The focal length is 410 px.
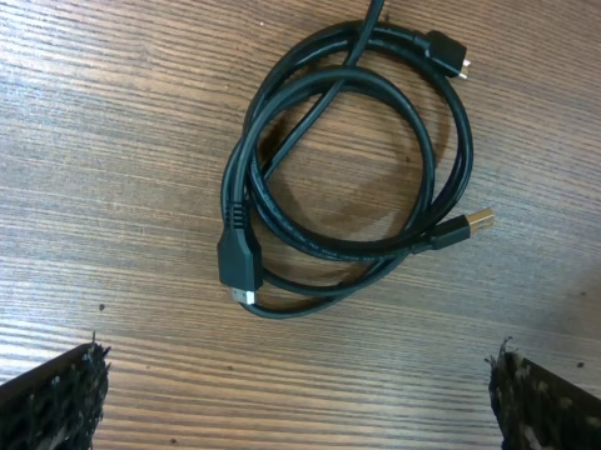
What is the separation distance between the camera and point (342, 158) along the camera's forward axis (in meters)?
0.21

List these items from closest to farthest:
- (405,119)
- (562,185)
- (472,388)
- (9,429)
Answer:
(9,429) → (405,119) → (562,185) → (472,388)

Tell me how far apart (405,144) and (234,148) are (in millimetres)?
88

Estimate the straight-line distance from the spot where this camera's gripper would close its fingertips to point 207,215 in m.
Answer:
0.13

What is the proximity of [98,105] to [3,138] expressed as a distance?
4.5cm

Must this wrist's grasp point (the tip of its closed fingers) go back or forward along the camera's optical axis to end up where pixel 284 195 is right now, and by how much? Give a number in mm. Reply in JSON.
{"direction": "forward", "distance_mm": 116}

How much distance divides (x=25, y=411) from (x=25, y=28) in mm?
172

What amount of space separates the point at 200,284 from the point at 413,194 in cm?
12.5

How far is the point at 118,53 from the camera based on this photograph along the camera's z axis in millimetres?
182

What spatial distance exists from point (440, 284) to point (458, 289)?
1.3cm

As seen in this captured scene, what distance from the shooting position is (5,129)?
18.3 centimetres

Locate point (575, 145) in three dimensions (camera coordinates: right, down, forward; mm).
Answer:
(157, -45, 228)

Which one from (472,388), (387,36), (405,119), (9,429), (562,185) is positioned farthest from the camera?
(472,388)

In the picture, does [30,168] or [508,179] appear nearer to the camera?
[30,168]

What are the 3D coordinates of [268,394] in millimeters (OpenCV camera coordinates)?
(-19, 102, 243)

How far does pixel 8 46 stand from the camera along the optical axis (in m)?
0.17

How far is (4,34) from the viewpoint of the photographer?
0.17 meters

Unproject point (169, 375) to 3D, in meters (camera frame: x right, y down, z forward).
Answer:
(-0.074, 0.085, 0.230)

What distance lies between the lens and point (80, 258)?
0.20 m

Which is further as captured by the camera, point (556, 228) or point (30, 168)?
point (556, 228)

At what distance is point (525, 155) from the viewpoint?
22.5 cm

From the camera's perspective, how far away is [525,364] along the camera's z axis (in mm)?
84

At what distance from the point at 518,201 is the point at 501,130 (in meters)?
0.04

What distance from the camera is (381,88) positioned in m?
0.19

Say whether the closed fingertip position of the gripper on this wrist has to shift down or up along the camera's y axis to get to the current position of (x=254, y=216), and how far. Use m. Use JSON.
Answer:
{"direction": "up", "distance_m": 0.038}

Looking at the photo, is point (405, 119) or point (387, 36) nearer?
point (387, 36)

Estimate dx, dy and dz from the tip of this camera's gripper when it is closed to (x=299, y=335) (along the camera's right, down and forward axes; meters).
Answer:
(0.000, 0.030, 0.140)
